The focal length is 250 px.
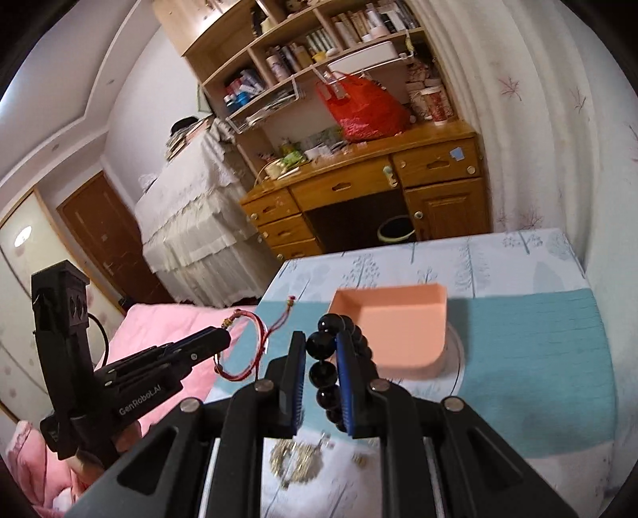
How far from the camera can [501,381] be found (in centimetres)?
20.9

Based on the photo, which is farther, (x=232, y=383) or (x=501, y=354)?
(x=232, y=383)

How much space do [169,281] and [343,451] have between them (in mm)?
2387

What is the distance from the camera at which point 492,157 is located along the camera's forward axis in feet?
1.818

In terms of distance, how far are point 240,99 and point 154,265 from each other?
1.756 meters

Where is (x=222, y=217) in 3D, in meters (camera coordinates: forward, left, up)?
(1.290, 0.557, 0.326)

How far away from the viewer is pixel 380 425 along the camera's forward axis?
6.1 cm

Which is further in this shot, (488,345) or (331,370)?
(488,345)

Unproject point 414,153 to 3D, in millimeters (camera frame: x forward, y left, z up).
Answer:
(774, -350, 446)

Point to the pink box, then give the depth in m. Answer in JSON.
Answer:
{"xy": [395, 335], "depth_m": 0.337}

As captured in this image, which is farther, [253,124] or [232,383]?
[253,124]

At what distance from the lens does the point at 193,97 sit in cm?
127.2

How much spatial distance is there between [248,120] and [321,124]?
1.618 ft

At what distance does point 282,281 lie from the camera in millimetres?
587

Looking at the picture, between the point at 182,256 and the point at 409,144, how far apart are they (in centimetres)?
165.0

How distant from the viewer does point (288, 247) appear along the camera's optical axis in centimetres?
136.6

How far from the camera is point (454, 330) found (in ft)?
0.967

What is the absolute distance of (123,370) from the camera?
0.456 feet

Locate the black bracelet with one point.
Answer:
(331, 371)
